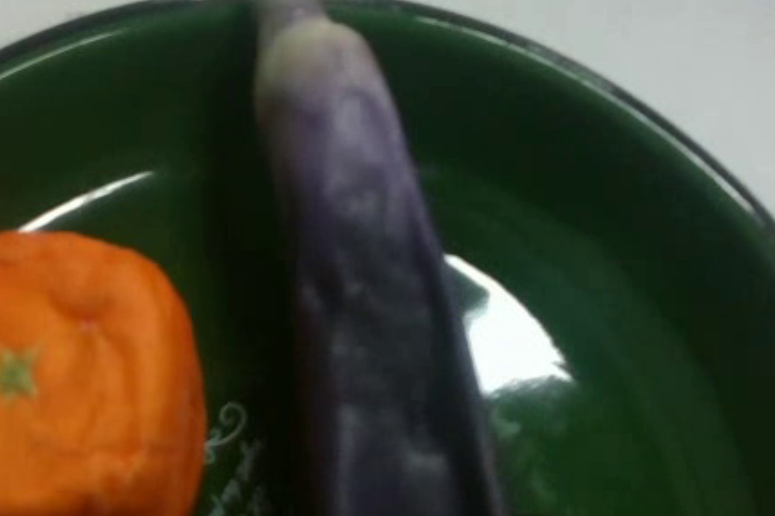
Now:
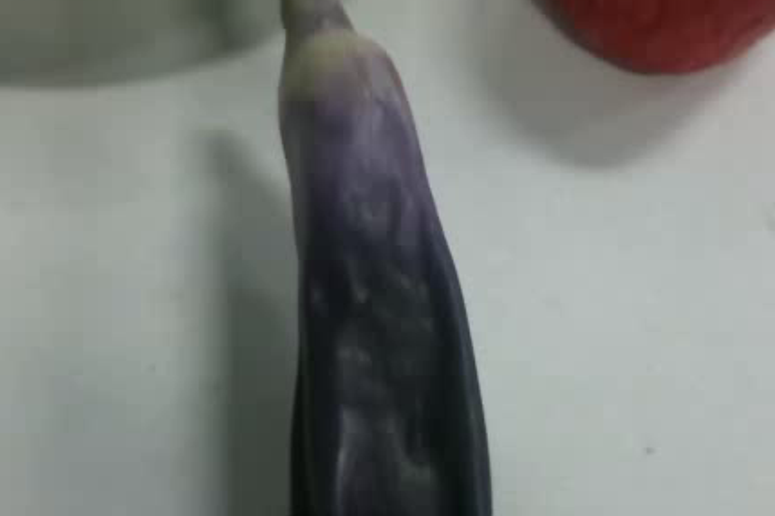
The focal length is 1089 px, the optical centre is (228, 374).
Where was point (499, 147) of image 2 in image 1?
out of view
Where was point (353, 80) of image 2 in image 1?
moved
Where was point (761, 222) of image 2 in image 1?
out of view
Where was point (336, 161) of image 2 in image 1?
moved
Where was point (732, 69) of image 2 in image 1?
out of view
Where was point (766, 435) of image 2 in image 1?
out of view
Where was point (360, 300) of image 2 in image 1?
moved
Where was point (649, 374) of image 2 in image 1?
out of view
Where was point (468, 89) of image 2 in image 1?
out of view
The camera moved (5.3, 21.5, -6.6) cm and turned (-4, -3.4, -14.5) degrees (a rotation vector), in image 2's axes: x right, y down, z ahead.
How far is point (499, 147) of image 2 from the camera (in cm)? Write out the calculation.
Same point in image 1: out of view, so can't triangulate
Depth ≈ 26.6 cm
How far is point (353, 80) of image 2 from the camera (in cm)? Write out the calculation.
Same point in image 1: it moved, so can't triangulate
Depth ≈ 17.8 cm
